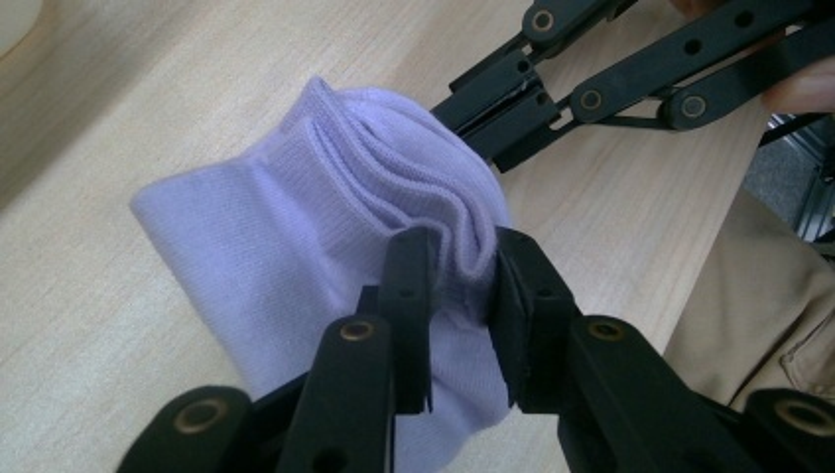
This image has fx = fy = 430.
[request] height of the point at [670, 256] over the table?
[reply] 0.000 m
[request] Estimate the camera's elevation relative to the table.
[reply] 0.130 m
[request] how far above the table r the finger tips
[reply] 0.023 m
